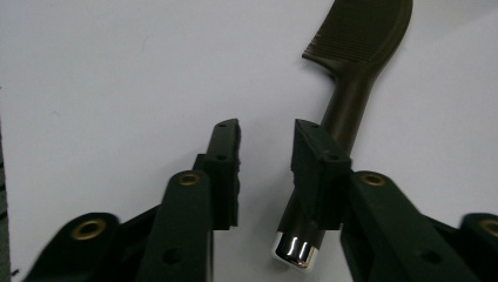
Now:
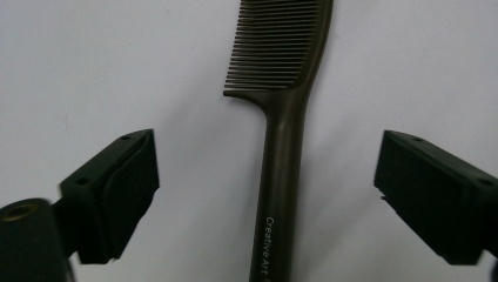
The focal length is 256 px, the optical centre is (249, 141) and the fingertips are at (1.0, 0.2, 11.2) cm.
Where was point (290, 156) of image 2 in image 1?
[354, 108]
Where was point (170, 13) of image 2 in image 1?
out of view
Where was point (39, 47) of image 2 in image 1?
out of view
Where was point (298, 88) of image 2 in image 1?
[372, 63]
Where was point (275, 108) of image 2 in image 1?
[347, 75]
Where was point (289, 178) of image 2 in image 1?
[350, 122]
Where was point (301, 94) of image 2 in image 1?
[373, 70]
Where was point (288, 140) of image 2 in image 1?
[355, 97]
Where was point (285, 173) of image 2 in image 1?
[347, 118]
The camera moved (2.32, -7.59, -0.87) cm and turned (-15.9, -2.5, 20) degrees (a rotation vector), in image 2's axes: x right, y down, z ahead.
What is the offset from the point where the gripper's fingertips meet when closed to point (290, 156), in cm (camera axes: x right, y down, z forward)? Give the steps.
Match in image 1: (354, 108)
Lens distortion: small
With the camera's turn undone = (354, 108) rotated by (15.9, 2.5, -20) degrees = (345, -11)
Parallax in y = -11 − 156 = -167 px
Pixels from centre = -11 − 141 = -152 px
Depth = (focal length × move down − pixels from centre × move ahead) ÷ parallax = (256 × (-7.59) − (-152) × (-0.87)) ÷ (-167) = (-1943.04 − 132.24) ÷ (-167) = -2075.28 ÷ (-167) = 12.4 cm
Right of the camera = (x − centre x) × depth ÷ focal length = (290 − 249) × 12.4 ÷ 256 = 2.0 cm
Down from the camera = (y − centre y) × depth ÷ focal length = (156 − 141) × 12.4 ÷ 256 = 0.7 cm
From the fingertips = (right, down, depth) − fingertips = (2.0, 0.7, 12.4) − (1.0, 0.2, 11.2) = (1.0, 0.5, 1.2) cm
Would the fingertips close on that exact spot? maybe
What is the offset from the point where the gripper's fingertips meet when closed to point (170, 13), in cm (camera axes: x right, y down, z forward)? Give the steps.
Match in image 1: out of view, so can't triangulate
Depth by eye ≈ 16.0 cm
Right of the camera = (x − centre x) × depth ÷ focal length = (170 − 249) × 16.0 ÷ 256 = -4.9 cm
Down from the camera = (y − centre y) × depth ÷ focal length = (13 − 141) × 16.0 ÷ 256 = -8.0 cm
From the fingertips = (right, down, depth) − fingertips = (-4.9, -8.0, 16.0) − (1.0, 0.2, 11.2) = (-5.9, -8.2, 4.8) cm
Would the fingertips close on that exact spot? no
